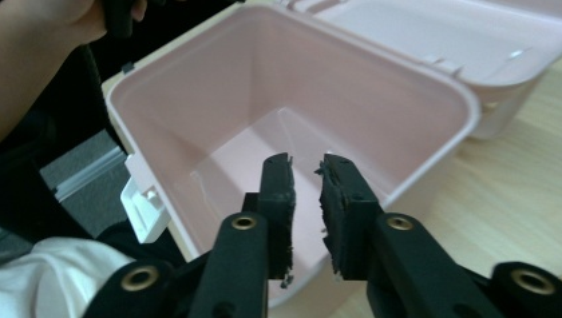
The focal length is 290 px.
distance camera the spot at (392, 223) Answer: Approximately 7.1 centimetres
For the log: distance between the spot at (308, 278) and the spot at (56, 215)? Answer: Approximately 44.6 centimetres
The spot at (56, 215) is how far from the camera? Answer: Approximately 40.6 centimetres
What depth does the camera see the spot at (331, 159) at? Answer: Approximately 10.2 centimetres
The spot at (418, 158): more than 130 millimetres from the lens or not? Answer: Yes
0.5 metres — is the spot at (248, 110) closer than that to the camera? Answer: Yes
